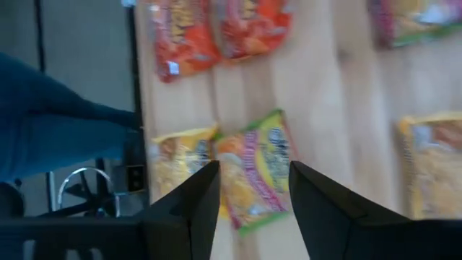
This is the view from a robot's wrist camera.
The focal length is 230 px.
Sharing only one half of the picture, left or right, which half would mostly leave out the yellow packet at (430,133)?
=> left
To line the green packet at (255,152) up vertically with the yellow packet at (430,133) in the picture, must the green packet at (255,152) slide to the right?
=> yes
